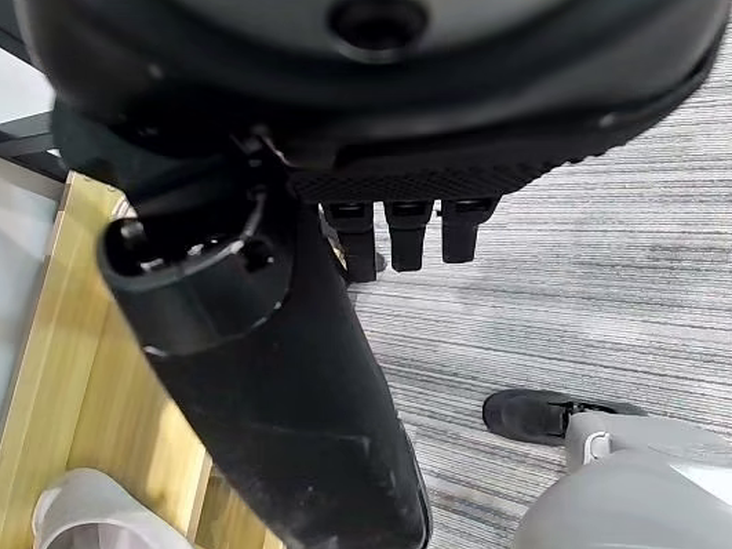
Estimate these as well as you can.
Camera-to-surface at 728,237 range? 20.7 inches
What's the distance to the surface at 312,206 from the camera position? 3.1 inches
Along the optical axis, what's the offset from the surface at 290,272 to the surface at 669,184? 19.3 inches
What is the depth value of the surface at 721,313? 20.1 inches
Distance from camera to the surface at 677,258: does it exceed 50 inches? no
